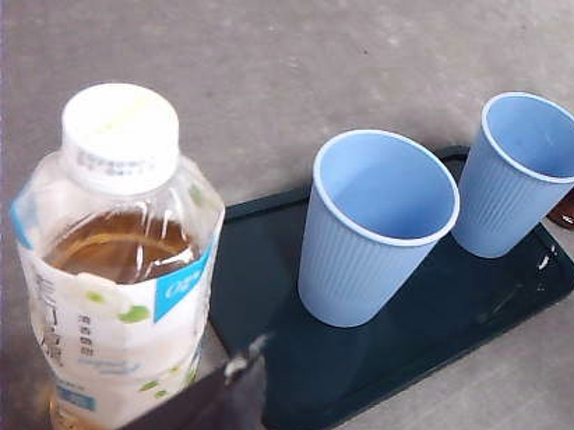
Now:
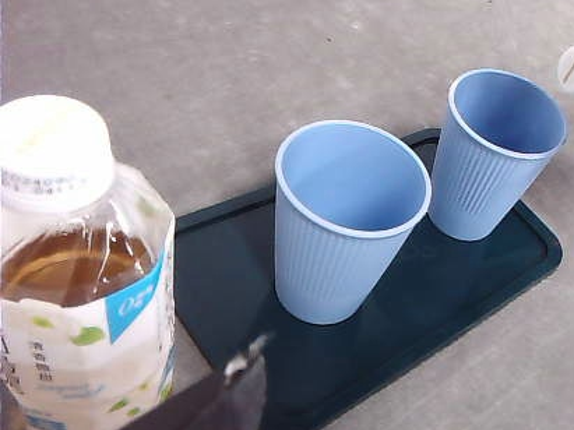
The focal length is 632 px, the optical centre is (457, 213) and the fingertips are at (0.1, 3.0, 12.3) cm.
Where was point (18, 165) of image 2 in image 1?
[95, 146]
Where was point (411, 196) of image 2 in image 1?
[439, 208]
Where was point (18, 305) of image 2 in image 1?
[76, 278]
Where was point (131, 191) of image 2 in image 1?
[188, 181]
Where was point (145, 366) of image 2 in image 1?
[179, 349]
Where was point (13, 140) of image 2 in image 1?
[93, 122]
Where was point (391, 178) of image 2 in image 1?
[422, 189]
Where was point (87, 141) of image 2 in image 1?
[158, 129]
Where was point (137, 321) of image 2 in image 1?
[180, 305]
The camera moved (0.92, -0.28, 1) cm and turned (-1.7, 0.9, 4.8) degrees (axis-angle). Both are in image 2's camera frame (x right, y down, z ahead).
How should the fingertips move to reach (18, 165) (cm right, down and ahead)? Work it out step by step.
In image 1: (95, 146)
Lens distortion: small
With the camera's turn undone = (95, 146) rotated by (1.7, -0.9, -4.8) degrees = (75, 158)
Parallax in x = 75 - 18 = 57 px
Pixels from centre = 75 - 457 = -382 px
Depth = (focal length * move right - pixels from centre * move ahead) / parallax = (632 * 0.92 - (-382) * 1) / 57 = (581.44 - (-382)) / 57 = 963.44 / 57 = 16.9 cm
Right of the camera = (x - centre x) * depth / focal length = (18 - 457) * 16.9 / 632 = -11.7 cm
Down from the camera = (y - centre y) * depth / focal length = (165 - 213) * 16.9 / 632 = -1.3 cm
From the fingertips = (right, down, depth) - fingertips = (-11.7, -1.3, 16.9) - (0.1, 3.0, 12.3) = (-11.8, -4.3, 4.6) cm
Between the fingers? no
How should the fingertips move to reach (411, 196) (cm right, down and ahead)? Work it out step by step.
In image 1: (439, 208)
Lens distortion: small
With the camera's turn undone = (439, 208) rotated by (1.7, -0.9, -4.8) degrees = (428, 191)
Parallax in x = 428 - 411 = 17 px
Pixels from centre = 428 - 457 = -29 px
Depth = (focal length * move right - pixels from centre * move ahead) / parallax = (632 * 0.92 - (-29) * 1) / 17 = (581.44 - (-29)) / 17 = 610.44 / 17 = 35.9 cm
Right of the camera = (x - centre x) * depth / focal length = (411 - 457) * 35.9 / 632 = -2.6 cm
Down from the camera = (y - centre y) * depth / focal length = (196 - 213) * 35.9 / 632 = -1.0 cm
From the fingertips = (right, down, depth) - fingertips = (-2.6, -1.0, 35.9) - (0.1, 3.0, 12.3) = (-2.7, -4.0, 23.6) cm
Between the fingers? no
